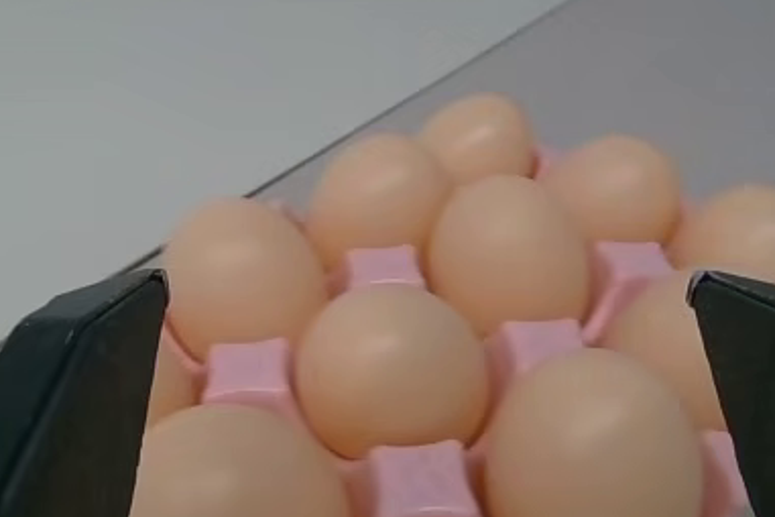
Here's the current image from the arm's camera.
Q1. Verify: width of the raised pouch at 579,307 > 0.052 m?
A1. The camera can't see the raised pouch from here.

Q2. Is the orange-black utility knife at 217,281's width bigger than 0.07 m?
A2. I don't see any orange-black utility knife in this image.

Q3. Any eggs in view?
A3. yes

